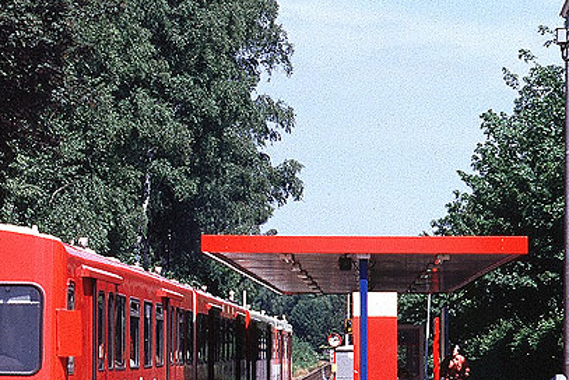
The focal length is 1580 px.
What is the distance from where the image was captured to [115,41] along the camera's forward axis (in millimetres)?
46311

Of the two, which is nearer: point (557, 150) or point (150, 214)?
point (557, 150)

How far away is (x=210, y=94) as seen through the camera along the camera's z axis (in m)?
52.7

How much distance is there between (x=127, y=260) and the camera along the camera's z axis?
4958 cm

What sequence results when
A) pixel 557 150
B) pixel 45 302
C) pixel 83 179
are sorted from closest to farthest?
pixel 45 302 < pixel 557 150 < pixel 83 179

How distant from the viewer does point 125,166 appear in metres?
49.9

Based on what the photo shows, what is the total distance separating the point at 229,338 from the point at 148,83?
17.2m

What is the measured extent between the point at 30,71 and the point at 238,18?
22.7 meters

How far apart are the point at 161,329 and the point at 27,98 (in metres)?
10.9

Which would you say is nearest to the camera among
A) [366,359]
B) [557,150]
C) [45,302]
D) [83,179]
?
[45,302]

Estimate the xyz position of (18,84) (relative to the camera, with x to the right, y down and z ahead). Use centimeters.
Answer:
(-533, -212, 3156)

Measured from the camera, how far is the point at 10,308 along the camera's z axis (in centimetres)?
1369

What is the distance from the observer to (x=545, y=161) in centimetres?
3471

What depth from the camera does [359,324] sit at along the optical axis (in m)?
29.1

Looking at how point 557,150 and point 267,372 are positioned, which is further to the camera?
point 267,372

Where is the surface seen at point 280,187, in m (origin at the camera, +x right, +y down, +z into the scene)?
(-0.16, -0.08, 59.77)

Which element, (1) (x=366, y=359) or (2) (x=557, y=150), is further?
(2) (x=557, y=150)

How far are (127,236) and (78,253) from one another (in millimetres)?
33479

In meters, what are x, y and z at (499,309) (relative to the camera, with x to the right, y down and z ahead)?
(5.06, 2.82, 37.70)

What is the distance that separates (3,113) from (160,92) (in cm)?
2052

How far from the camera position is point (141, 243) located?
5303 cm

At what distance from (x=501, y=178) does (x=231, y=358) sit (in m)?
7.58

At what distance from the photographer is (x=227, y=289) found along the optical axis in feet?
203
